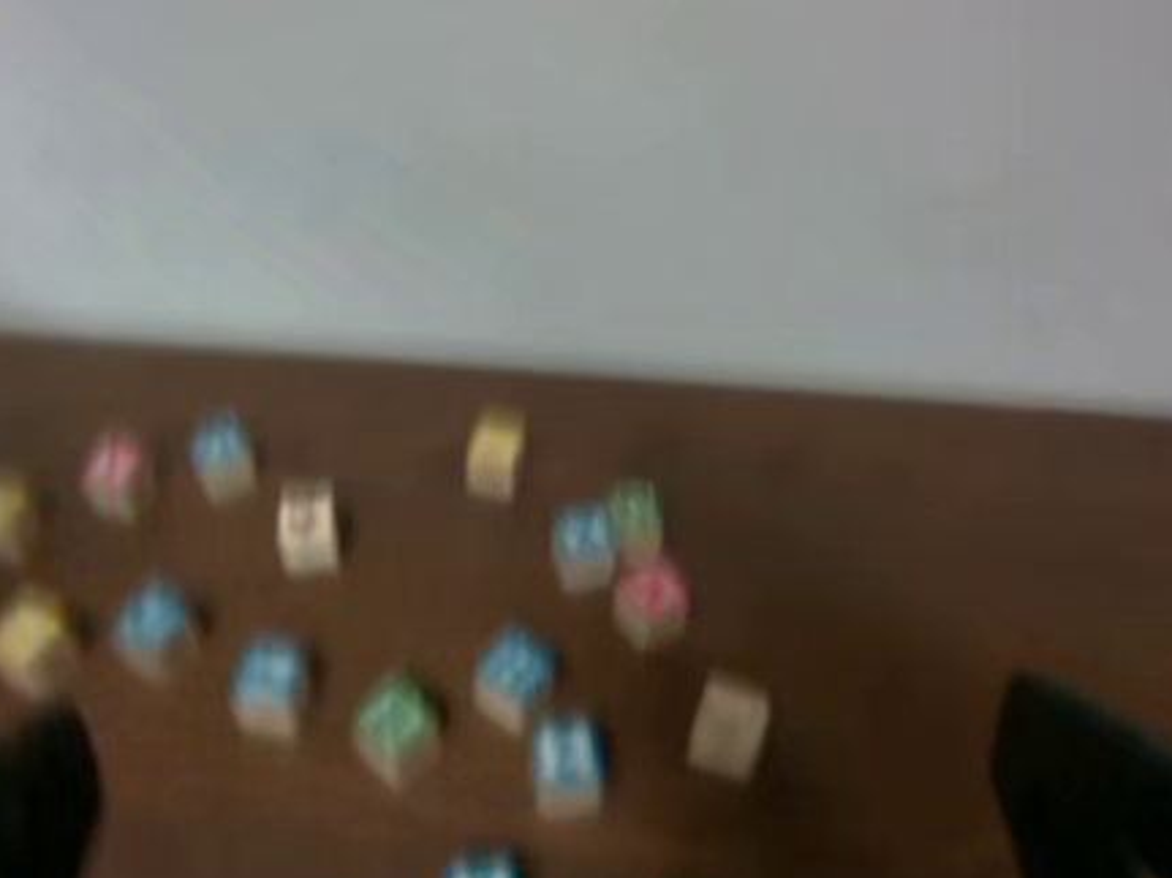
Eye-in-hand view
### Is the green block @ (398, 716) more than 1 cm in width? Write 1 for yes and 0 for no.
1

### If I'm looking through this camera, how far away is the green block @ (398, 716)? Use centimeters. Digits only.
42.9

